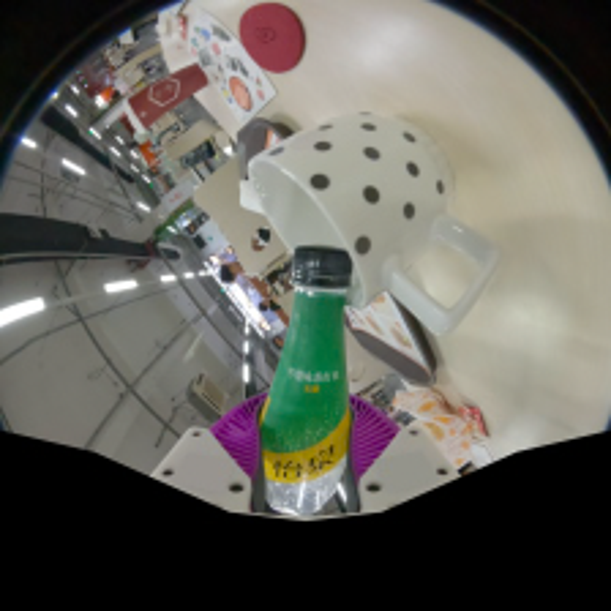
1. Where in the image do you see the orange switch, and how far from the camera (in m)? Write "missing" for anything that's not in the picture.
missing
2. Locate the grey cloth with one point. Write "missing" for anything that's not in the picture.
missing
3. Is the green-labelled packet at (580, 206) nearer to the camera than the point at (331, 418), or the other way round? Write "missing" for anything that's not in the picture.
missing
4. Where in the image do you see a colourful packet, and how far from the camera (in m)? Write "missing" for anything that's not in the picture.
(437, 418), 0.274 m
5. Does the point at (290, 186) lie beyond 0.2 m of the camera?
no
6. how far between the point at (372, 465) and the white mug at (361, 186)
Answer in m. Just the number. Write "missing" for anything that's not in the picture.
0.100
